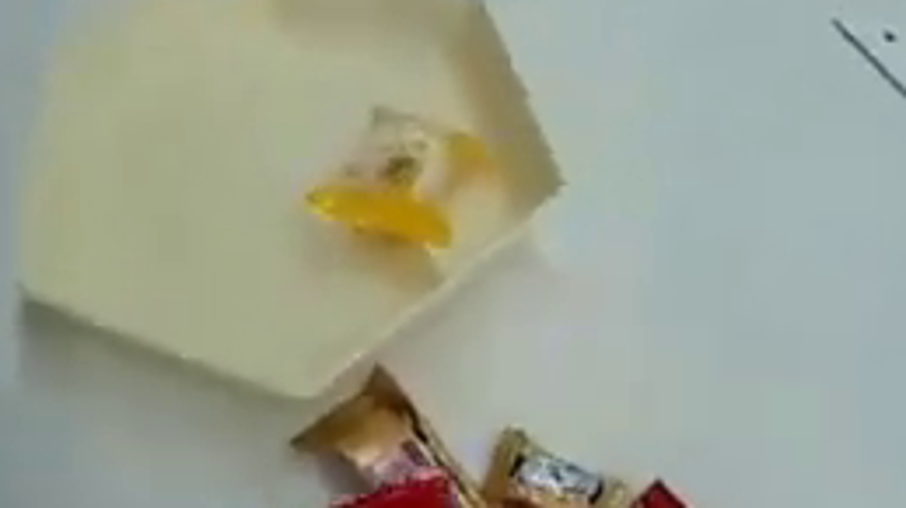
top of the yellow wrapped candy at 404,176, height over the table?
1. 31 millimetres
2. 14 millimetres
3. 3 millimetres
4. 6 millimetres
1
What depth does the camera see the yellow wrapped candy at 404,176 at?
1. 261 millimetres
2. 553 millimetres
1
